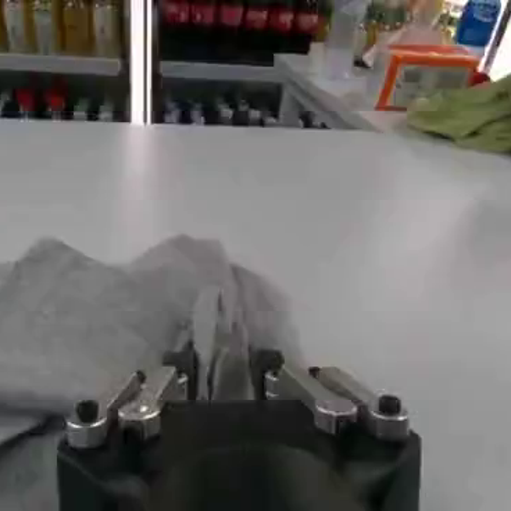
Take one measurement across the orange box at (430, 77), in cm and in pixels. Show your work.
Actual span ≈ 15.6 cm
Edges: (370, 77), (471, 77)
Span in pixels = 471 - 370 = 101 px
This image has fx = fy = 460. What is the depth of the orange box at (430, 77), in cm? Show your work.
Depth = focal length × actual span / span in pixels = 460 × 15.6 / 101 = 71.0 cm
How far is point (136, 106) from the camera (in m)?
1.170
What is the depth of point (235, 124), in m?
1.355
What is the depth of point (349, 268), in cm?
34.3
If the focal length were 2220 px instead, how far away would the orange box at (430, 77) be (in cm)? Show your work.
Depth = focal length × actual span / span in pixels = 2220 × 15.6 / 101 = 342.9 cm
